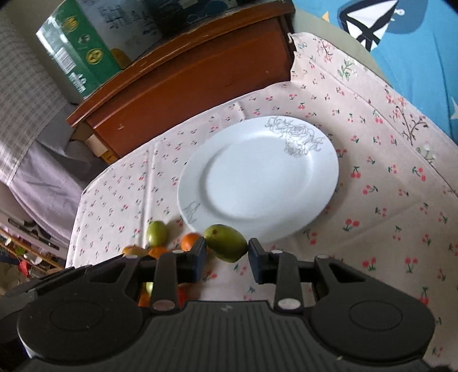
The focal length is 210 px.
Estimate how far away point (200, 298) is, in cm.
20.3
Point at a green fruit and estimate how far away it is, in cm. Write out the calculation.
Position in the image: (228, 244)
Edge pixels: (213, 252), (237, 231)
Size in the image = √((237 - 213)² + (252 - 231)²) = 32 px
True size ≈ 2.2 cm
Depth = focal length × true size / size in the image = 210 × 2.2 / 32 = 14.4 cm
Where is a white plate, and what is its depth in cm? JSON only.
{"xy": [264, 176], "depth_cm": 25.9}
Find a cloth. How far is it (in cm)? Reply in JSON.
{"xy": [388, 220], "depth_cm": 16.2}
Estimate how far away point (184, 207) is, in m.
0.261
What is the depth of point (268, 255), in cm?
10.1
